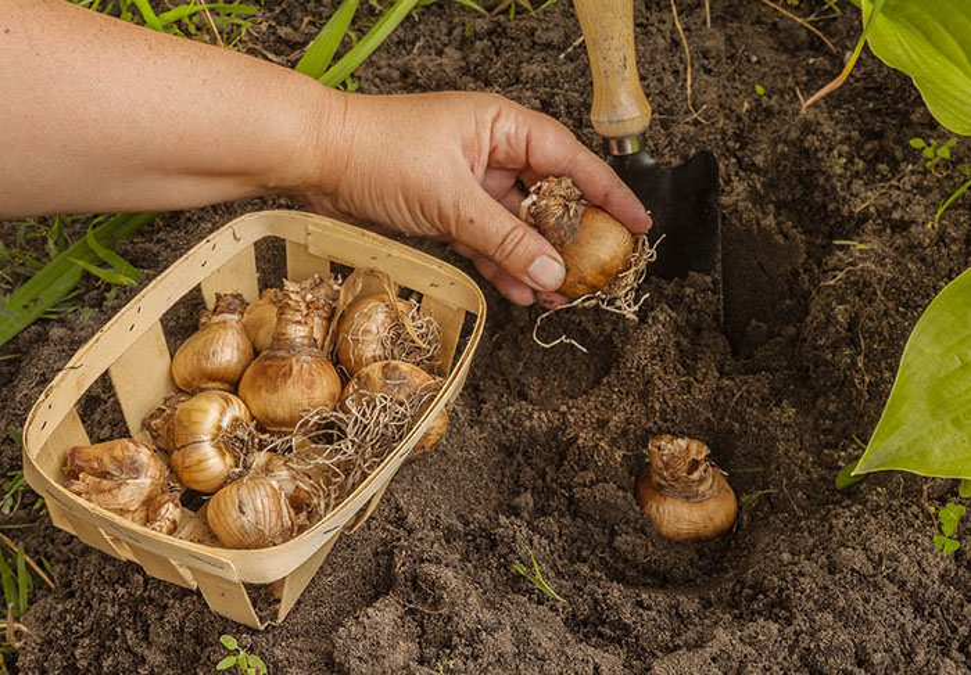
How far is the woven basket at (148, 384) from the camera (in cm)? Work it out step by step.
Edges: (377, 233), (136, 564)
Actual span ≈ 17.7 cm
Span in pixels = √((377 - 136)² + (564 - 233)²) = 409 px
Focal length ≈ 1710 px
Distance = focal length · actual span / span in pixels = 1710 · 17.7 / 409 = 74.0 cm
